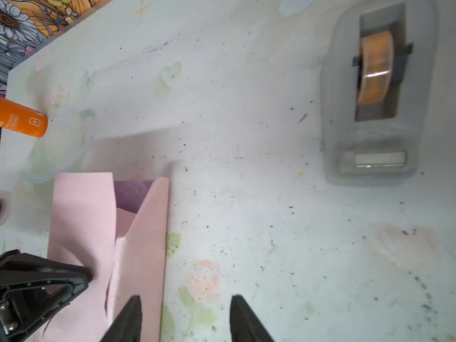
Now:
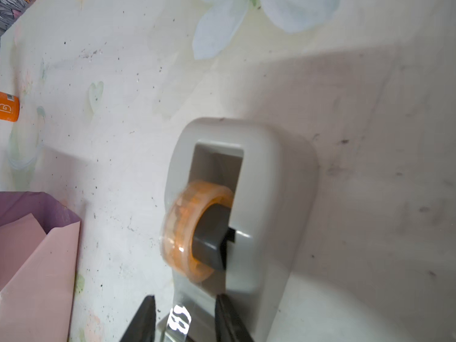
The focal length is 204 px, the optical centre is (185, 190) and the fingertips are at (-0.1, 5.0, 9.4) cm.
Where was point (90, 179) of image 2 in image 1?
[175, 141]
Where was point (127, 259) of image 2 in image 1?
[239, 185]
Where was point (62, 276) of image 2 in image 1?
[161, 231]
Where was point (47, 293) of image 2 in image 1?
[151, 248]
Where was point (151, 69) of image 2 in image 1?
[239, 36]
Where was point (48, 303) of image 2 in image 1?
[151, 260]
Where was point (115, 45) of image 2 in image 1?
[192, 31]
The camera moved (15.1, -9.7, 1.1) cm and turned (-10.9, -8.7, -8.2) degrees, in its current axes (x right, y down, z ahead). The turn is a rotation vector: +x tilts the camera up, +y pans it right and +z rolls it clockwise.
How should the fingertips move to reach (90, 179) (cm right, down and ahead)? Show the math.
Same point in image 1: (175, 141)
Lens distortion: small
Without the rotation = (175, 141) rotated by (10.9, 8.7, 8.2) degrees = (217, 98)
Shift in x = 217 - 90 = 127 px
Pixels from centre = 217 - 185 = 32 px
Depth = (focal length * move right - pixels from centre * move ahead) / shift = (204 * 15.1 - 32 * 1.1) / 127 = (3080.4 - 35.2) / 127 = 3045.2 / 127 = 24.0 cm
Right of the camera ≈ -11.1 cm
Down from the camera ≈ -1.1 cm
Offset = (right, down, depth) - fingertips = (-11.1, -1.1, 24.0) - (-0.1, 5.0, 9.4) = (-11.0, -6.1, 14.6) cm
Between the fingers? no
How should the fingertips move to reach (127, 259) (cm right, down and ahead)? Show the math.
Same point in image 1: (239, 185)
Lens distortion: small
Without the rotation = (239, 185) rotated by (10.9, 8.7, 8.2) degrees = (278, 155)
Shift in x = 278 - 127 = 151 px
Pixels from centre = 278 - 185 = 93 px
Depth = (focal length * move right - pixels from centre * move ahead) / shift = (204 * 15.1 - 93 * 1.1) / 151 = (3080.4 - 102.3) / 151 = 2978.1 / 151 = 19.7 cm
Right of the camera ≈ -5.6 cm
Down from the camera ≈ 6.3 cm
Offset = (right, down, depth) - fingertips = (-5.6, 6.3, 19.7) - (-0.1, 5.0, 9.4) = (-5.5, 1.3, 10.3) cm
Between the fingers? no
